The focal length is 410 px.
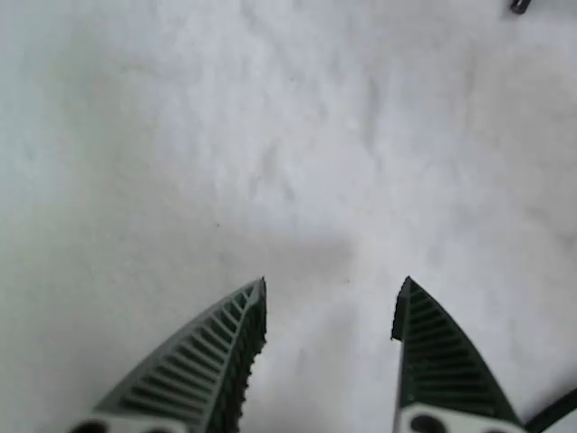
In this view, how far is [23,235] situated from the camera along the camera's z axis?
0.578 feet

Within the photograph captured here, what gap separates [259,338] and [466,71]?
0.110 metres

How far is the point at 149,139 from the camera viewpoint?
0.162m

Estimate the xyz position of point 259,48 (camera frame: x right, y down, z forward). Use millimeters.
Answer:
(-11, -62, 152)

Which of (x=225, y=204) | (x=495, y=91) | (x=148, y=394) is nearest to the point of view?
(x=148, y=394)

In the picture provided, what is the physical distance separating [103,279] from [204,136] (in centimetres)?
7.3

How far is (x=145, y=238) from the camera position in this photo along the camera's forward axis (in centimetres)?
16.5

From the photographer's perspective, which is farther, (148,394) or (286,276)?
(286,276)

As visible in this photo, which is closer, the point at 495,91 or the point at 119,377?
the point at 495,91

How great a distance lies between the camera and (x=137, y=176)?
6.47 inches

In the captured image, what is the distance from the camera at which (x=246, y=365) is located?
0.101 meters

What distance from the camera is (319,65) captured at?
14.8 cm

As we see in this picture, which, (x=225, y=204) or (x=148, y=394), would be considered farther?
(x=225, y=204)

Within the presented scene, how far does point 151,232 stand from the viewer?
0.539ft

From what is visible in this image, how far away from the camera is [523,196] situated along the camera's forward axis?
0.137 m

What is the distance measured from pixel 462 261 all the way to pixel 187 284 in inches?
4.06

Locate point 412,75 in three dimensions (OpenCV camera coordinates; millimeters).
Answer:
(43, -49, 142)

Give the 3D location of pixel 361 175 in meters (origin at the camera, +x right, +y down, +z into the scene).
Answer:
(0.026, -0.015, 0.147)

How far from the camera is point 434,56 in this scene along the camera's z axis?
5.51 inches

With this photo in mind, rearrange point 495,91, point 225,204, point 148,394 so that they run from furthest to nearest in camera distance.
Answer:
point 225,204 > point 495,91 > point 148,394

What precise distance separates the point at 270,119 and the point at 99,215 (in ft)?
0.266

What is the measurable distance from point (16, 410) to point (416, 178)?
198 mm

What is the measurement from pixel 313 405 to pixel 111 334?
8.7cm
